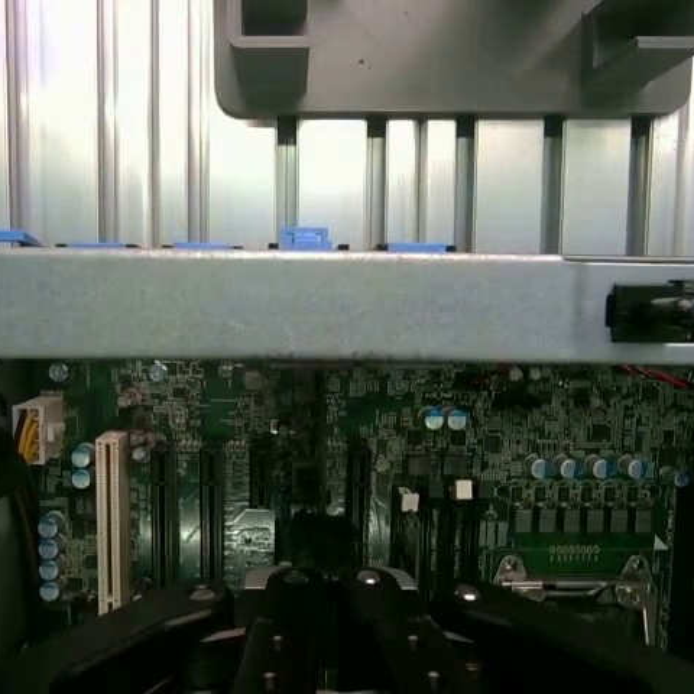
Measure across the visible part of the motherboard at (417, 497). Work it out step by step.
Physical span ≈ 27.4 cm
Edges: (37, 483), (676, 508)
Span in the image = sqrt((676 - 37)^2 + (508 - 483)^2) = 639 px
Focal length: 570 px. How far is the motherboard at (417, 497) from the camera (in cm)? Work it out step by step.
Distance from the camera = focal length * physical span / span in the image = 570 * 27.4 / 639 = 24.4 cm
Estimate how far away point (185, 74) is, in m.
0.25
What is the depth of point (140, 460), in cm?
23.2
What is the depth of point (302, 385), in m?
0.24
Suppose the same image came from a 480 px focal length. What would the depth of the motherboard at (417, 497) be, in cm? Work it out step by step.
Distance from the camera = focal length * physical span / span in the image = 480 * 27.4 / 639 = 20.6 cm
